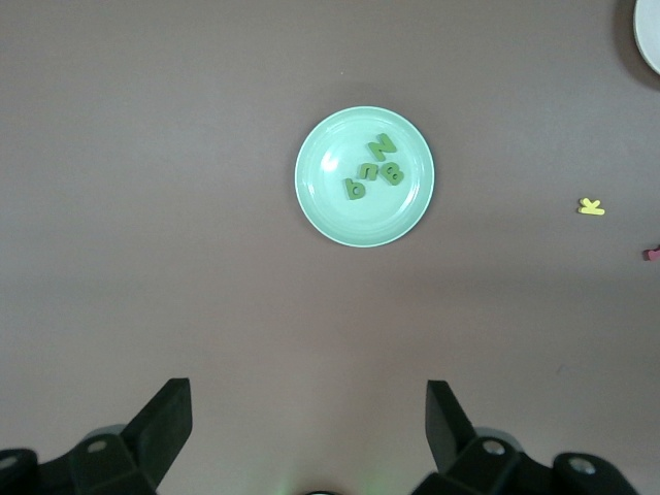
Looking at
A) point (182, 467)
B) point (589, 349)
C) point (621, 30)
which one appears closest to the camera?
point (621, 30)

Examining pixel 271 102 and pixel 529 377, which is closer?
pixel 271 102

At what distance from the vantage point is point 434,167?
0.59 metres

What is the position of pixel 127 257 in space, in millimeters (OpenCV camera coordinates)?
(-333, 9, 643)

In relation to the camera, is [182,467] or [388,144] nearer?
[388,144]

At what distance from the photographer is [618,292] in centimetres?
60.6

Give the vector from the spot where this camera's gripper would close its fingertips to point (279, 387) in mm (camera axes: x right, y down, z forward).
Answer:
(-79, 165, 505)

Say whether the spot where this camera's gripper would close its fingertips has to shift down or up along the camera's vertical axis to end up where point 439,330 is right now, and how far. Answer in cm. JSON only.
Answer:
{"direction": "down", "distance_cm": 6.2}

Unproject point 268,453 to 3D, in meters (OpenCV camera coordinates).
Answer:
(-0.113, 0.351, 0.693)

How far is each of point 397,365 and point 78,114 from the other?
2.075 ft

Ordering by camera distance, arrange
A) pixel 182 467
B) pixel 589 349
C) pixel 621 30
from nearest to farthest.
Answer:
pixel 621 30
pixel 589 349
pixel 182 467

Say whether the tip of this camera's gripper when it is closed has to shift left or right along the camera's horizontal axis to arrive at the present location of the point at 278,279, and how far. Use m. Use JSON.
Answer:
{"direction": "left", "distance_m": 0.076}

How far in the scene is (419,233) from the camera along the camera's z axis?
60.8 cm

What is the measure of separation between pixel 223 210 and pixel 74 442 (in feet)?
1.68

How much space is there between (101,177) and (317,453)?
57.6 centimetres

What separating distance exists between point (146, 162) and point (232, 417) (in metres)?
0.44

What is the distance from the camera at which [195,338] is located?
0.66 metres

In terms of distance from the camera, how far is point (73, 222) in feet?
2.09

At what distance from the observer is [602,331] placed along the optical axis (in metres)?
0.62

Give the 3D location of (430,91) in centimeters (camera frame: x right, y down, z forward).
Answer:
(13.9, -23.0, 57.0)

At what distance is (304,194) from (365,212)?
9.5cm

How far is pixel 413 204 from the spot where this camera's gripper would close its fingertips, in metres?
0.46

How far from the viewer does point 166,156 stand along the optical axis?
0.61 m

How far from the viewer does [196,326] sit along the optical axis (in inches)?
25.90

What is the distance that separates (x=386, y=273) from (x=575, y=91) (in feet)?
1.22

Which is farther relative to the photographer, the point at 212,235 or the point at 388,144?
the point at 212,235

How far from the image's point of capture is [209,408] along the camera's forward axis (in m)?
0.68
